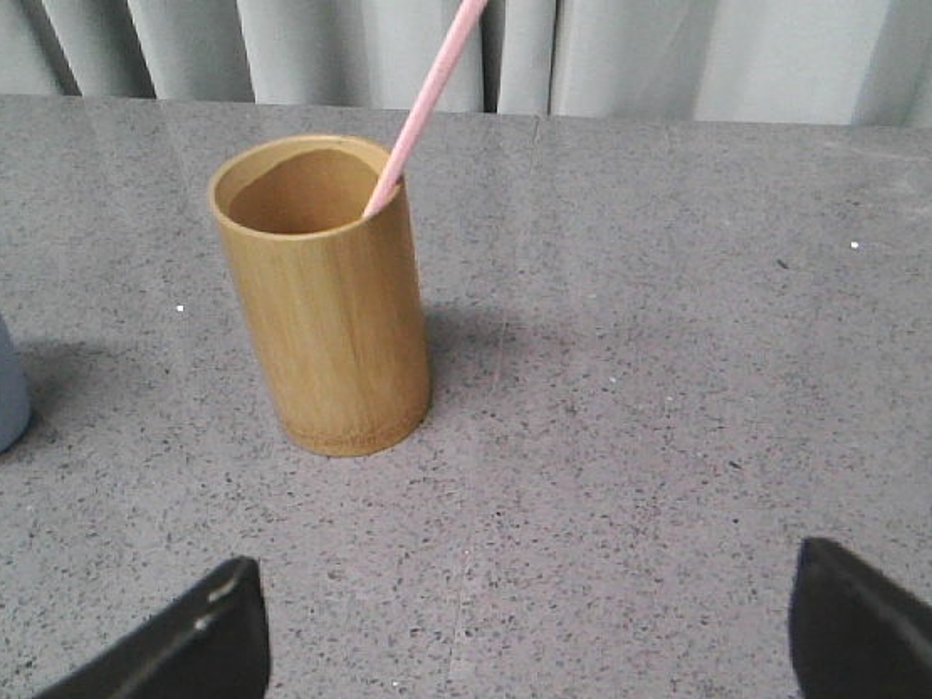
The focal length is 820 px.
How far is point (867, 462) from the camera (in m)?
0.40
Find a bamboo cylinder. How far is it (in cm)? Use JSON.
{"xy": [324, 278], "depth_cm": 31.9}
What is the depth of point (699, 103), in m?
0.68
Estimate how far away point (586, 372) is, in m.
0.44
